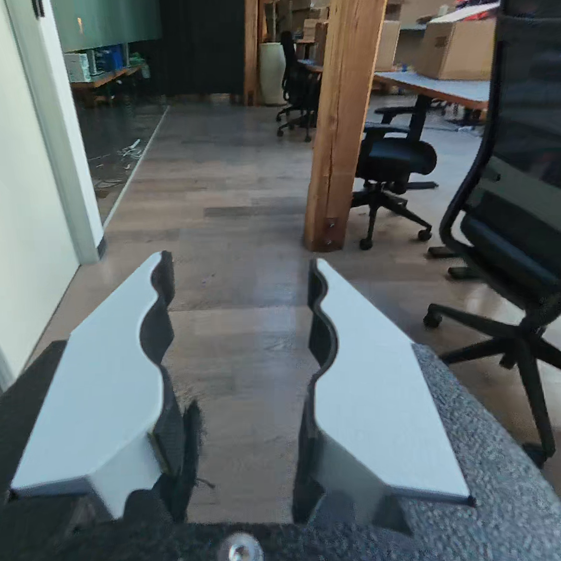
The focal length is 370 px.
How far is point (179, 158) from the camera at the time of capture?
3584mm

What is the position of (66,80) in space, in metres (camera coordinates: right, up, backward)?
(-0.946, 0.873, -1.560)

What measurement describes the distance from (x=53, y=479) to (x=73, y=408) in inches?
0.58

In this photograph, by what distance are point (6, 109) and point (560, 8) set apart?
1.548 metres

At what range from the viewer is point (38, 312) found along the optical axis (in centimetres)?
137.1

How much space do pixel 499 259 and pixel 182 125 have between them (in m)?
4.641

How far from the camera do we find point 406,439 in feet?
0.234

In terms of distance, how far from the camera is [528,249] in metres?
0.990

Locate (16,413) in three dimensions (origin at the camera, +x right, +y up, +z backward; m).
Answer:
(-0.052, -0.026, -0.066)

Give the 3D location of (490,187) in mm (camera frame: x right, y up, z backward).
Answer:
(569, 257, -1132)

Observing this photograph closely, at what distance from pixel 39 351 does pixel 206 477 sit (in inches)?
32.98

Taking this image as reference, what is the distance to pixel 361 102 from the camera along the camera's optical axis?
173.9 centimetres

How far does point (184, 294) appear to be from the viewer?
1.691m

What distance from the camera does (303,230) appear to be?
2.259 metres

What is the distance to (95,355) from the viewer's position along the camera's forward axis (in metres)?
0.082

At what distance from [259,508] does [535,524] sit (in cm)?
103.0

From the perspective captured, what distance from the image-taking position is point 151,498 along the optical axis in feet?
0.186
